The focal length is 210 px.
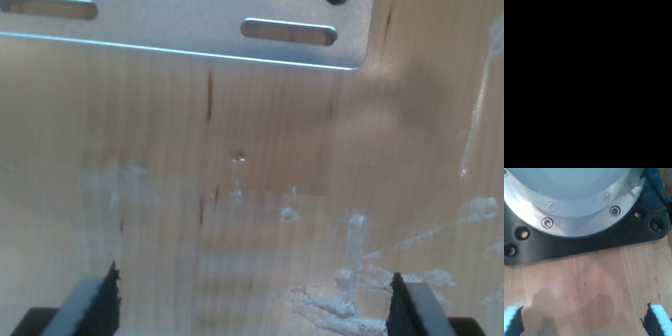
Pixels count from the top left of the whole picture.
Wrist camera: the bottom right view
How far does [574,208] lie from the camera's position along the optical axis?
11.8cm

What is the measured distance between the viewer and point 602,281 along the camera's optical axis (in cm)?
17.9

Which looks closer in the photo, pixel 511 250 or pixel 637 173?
pixel 637 173

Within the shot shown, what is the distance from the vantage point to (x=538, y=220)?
0.162 m

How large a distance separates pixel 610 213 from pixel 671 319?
79 mm

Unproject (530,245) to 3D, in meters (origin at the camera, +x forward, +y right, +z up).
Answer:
(0.177, -0.047, 0.006)

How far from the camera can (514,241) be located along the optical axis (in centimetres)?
17.7

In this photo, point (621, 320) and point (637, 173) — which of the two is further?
point (621, 320)

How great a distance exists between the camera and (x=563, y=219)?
0.143 m

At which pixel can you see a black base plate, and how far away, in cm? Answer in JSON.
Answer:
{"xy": [581, 244], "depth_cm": 16.6}

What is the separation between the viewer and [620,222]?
0.560 ft

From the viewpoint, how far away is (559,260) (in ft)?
0.591

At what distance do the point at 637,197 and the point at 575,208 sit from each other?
0.068 metres

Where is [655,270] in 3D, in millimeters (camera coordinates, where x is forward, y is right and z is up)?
(182, 57, -16)

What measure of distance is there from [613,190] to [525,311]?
121 mm

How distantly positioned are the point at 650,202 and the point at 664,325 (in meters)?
0.108

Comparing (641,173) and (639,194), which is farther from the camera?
(639,194)

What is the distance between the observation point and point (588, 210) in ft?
0.402
